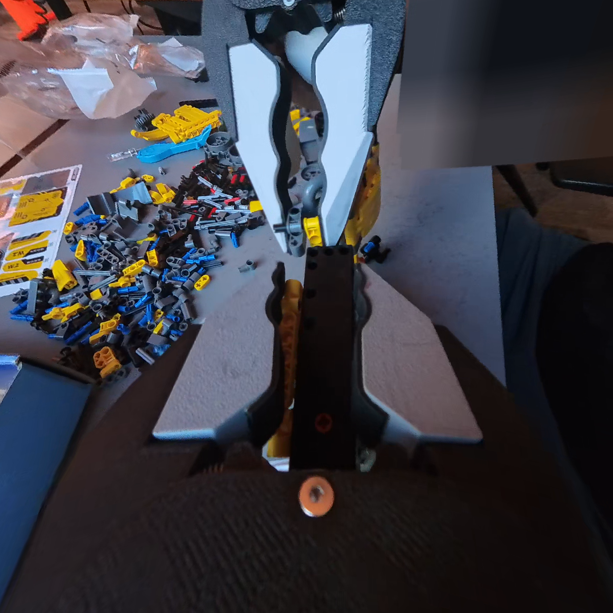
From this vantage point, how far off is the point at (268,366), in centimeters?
Around 8.1 centimeters.
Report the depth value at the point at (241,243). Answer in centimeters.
Maybe 28.5 centimeters.
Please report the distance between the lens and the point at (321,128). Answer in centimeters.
34.1 centimeters, roughly.
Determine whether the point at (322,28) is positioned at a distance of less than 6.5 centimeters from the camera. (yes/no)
No.
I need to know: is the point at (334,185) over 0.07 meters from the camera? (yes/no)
Yes.
